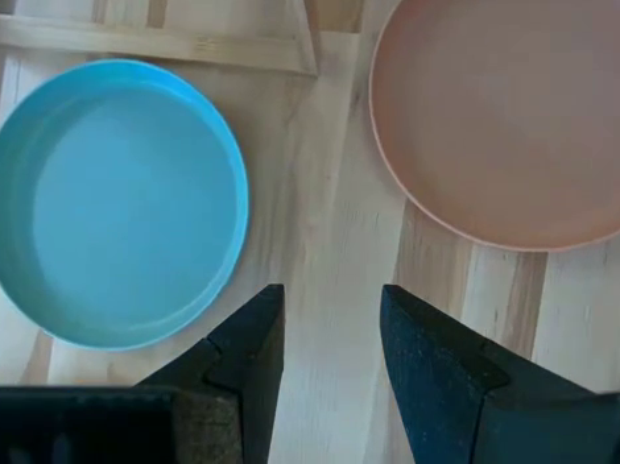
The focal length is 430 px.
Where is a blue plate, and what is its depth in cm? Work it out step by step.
Pixel: (114, 202)
Opposite edges: (15, 303), (212, 106)
Apparent size = √((212 - 15)² + (303 - 106)²) = 279 px
Physical size ≈ 18.7 cm
Distance = focal length · physical size / apparent size = 430 · 18.7 / 279 = 28.8 cm
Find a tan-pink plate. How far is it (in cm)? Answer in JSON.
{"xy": [544, 87], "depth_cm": 25.7}
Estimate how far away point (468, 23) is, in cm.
26.3
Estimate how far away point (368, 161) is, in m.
0.271
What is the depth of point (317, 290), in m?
0.274
